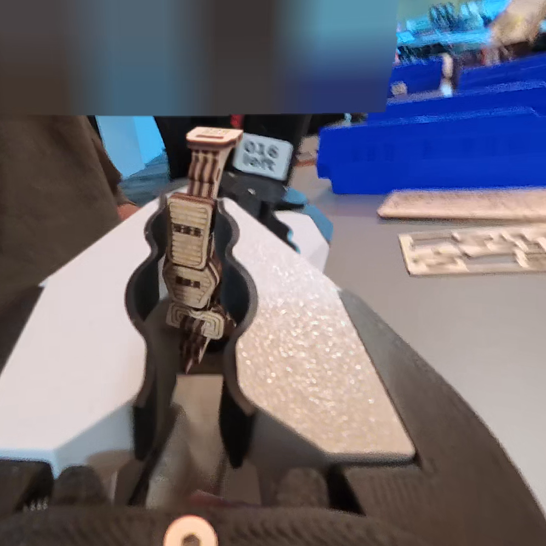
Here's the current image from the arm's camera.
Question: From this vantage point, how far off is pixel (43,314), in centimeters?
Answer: 8.1 cm.

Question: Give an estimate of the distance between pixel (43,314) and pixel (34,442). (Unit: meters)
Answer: Approximately 0.028 m.

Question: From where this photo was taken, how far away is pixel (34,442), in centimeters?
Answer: Estimated at 6.1 cm.

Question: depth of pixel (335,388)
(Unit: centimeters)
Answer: Approximately 7.7 cm.

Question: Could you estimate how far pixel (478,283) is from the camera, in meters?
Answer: The depth is 0.412 m.

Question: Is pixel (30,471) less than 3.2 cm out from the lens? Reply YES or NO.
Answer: NO

